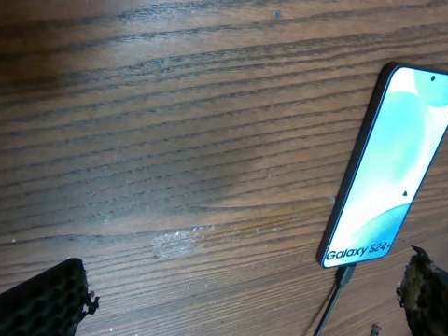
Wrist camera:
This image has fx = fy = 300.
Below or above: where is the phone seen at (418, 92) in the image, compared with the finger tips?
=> Above
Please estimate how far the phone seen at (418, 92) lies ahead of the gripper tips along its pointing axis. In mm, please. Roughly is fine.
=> 121 mm
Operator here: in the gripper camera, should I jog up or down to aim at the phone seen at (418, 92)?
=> Up
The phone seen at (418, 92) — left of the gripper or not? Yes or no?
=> No
